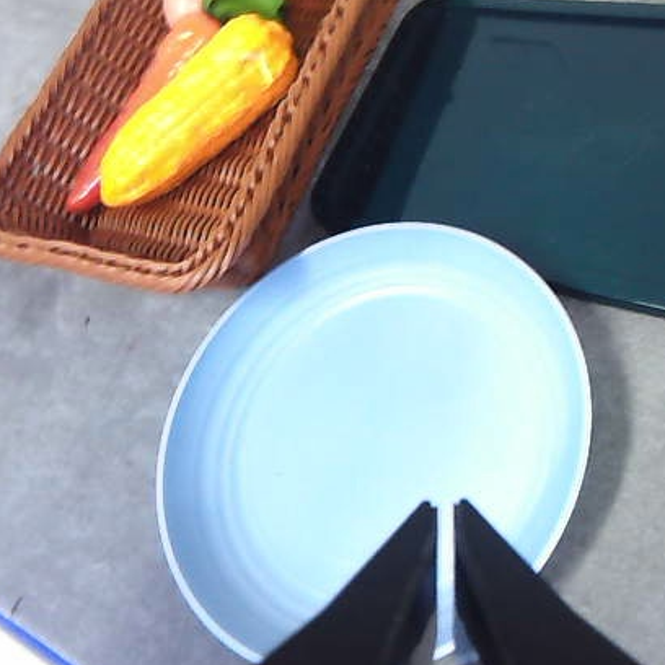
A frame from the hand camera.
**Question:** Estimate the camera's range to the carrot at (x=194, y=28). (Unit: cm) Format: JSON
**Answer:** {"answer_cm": 43.2}

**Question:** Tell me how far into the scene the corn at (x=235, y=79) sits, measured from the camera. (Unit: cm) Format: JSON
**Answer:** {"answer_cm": 39.7}

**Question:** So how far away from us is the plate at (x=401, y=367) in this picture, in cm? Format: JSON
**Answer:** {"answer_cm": 34.4}

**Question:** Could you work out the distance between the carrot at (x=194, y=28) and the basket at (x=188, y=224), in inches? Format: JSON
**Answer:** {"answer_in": 4.6}

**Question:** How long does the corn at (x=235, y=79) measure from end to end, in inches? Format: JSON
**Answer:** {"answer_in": 5.5}

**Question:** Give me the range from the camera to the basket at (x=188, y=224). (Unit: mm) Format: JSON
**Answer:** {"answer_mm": 420}

